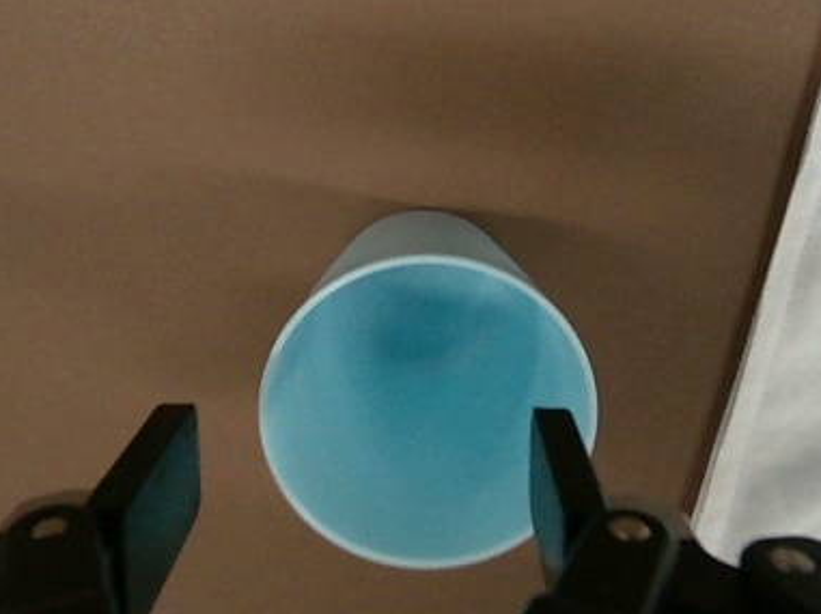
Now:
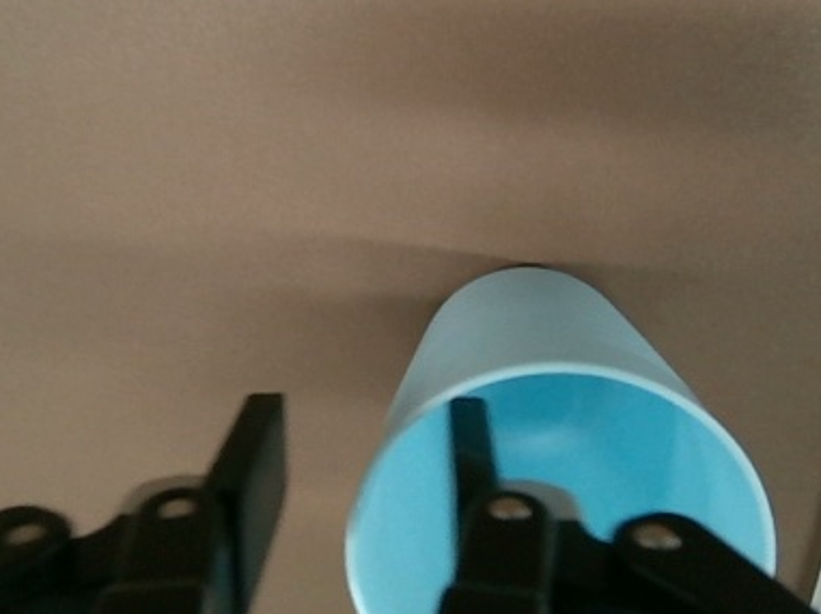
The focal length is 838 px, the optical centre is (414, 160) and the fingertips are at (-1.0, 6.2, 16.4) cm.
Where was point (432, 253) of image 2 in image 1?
[345, 197]
